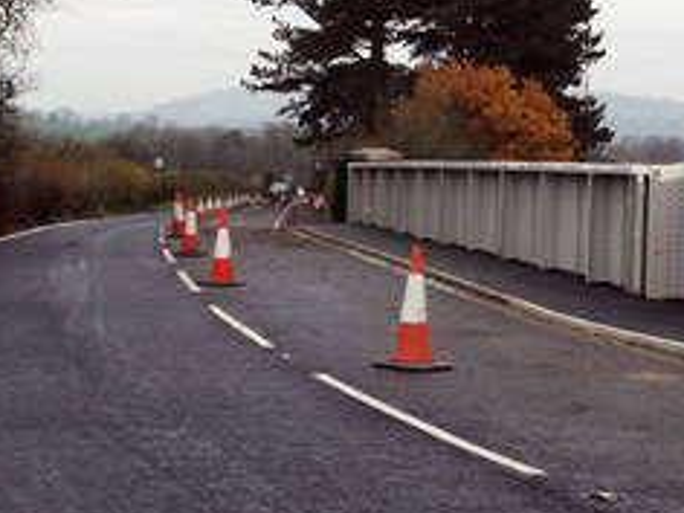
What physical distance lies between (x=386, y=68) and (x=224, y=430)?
58117 mm

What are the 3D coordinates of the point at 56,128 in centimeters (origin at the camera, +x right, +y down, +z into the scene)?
(-1118, -500, 5785)

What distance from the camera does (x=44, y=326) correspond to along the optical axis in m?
14.4

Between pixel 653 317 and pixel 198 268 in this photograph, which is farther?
pixel 198 268

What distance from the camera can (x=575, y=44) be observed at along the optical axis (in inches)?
2568

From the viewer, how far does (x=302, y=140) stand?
236 ft

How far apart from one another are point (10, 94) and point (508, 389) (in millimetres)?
23488

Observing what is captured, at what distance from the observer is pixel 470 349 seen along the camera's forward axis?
13.2 meters

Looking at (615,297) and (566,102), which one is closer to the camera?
(615,297)

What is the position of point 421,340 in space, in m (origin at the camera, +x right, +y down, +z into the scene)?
(0.63, 0.67, 11.90)

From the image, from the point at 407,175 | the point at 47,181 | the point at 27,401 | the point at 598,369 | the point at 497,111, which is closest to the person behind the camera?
the point at 27,401

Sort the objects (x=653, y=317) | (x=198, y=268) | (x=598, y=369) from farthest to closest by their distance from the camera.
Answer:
(x=198, y=268) > (x=653, y=317) > (x=598, y=369)

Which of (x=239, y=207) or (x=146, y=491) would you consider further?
(x=239, y=207)

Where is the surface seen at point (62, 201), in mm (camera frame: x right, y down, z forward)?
(-9642, -1901, 50893)

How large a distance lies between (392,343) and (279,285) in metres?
6.05

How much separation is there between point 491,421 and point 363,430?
95cm

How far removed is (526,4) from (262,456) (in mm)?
56123

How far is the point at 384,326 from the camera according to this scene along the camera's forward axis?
49.2 feet

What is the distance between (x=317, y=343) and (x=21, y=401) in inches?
159

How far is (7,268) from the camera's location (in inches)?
887

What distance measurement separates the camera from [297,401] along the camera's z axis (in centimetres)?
1002

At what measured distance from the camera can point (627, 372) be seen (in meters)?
11.9

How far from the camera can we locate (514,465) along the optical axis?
806 centimetres
